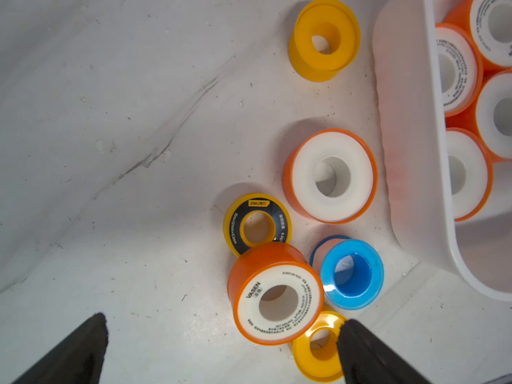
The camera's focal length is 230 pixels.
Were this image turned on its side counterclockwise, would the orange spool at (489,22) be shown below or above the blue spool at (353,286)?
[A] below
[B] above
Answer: B
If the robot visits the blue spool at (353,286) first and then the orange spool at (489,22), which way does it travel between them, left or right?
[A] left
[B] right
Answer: B
